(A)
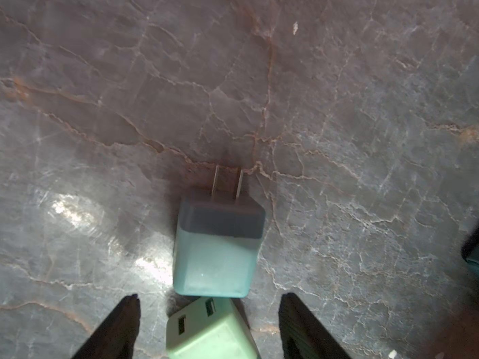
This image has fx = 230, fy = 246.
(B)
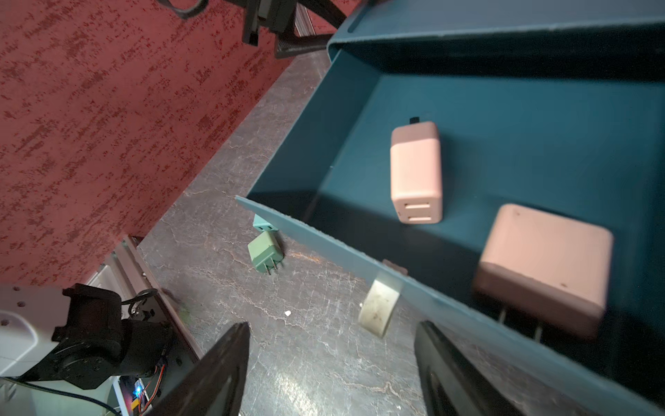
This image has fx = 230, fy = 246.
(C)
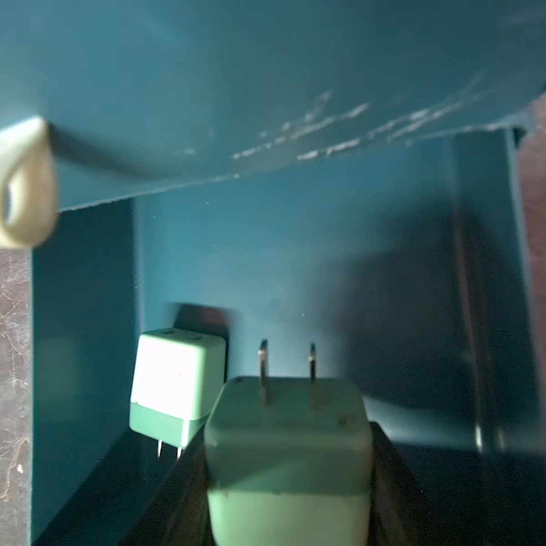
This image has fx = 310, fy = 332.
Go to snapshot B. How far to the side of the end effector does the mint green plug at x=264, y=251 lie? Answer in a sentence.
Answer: The arm's lateral step to align the jaws with the mint green plug at x=264, y=251 is 9.8 centimetres left.
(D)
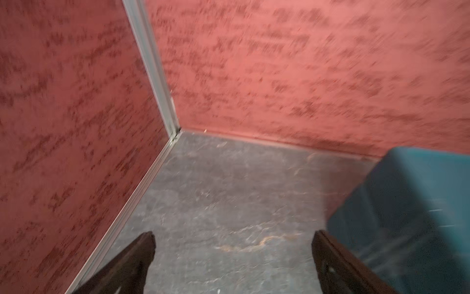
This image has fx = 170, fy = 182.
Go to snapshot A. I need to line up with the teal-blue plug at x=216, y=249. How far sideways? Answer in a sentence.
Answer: Measured sideways from the fingers, the position of the teal-blue plug at x=216, y=249 is 0.3 centimetres right.
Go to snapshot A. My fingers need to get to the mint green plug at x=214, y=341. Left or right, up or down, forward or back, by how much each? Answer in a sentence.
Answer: Seen from the gripper's frame, the fingertips reach the mint green plug at x=214, y=341 by moving 0.3 centimetres right, 3.8 centimetres down and 0.7 centimetres forward.
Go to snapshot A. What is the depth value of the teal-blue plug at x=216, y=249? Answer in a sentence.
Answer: In camera coordinates, the teal-blue plug at x=216, y=249 has a depth of 10.9 centimetres.
